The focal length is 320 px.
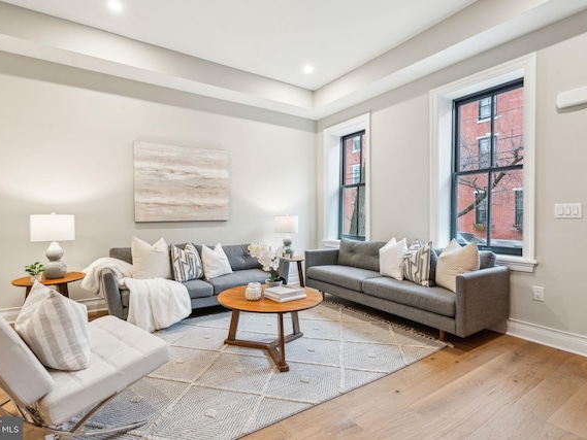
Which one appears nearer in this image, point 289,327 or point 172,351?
point 172,351

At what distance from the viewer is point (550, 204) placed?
280 centimetres

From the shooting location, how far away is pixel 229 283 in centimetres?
354

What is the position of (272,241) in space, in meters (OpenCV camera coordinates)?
(-0.33, 0.34, 4.98)

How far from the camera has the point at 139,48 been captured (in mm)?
3482

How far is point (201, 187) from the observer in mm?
4267

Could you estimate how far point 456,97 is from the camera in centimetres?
368

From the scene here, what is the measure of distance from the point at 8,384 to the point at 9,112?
3158 millimetres

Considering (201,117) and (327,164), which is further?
(327,164)

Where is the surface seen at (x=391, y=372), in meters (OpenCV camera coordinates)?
(0.70, 1.10, 2.30)

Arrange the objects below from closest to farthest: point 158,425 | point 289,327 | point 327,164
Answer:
1. point 158,425
2. point 289,327
3. point 327,164

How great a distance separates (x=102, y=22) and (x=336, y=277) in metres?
3.70

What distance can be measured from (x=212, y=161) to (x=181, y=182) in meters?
0.53

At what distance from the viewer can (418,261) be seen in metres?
3.24

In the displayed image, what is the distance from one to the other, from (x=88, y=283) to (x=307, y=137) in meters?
3.84

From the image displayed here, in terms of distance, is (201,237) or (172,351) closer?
(172,351)

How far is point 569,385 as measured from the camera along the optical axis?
7.06 ft

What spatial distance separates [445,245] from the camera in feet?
12.1

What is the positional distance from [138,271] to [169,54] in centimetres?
254

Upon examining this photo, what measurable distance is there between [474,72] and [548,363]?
2768mm

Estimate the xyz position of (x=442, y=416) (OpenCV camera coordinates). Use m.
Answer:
(0.83, 1.11, 1.82)

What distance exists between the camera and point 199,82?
3.89 metres

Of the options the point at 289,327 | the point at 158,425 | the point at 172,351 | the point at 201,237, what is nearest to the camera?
the point at 158,425
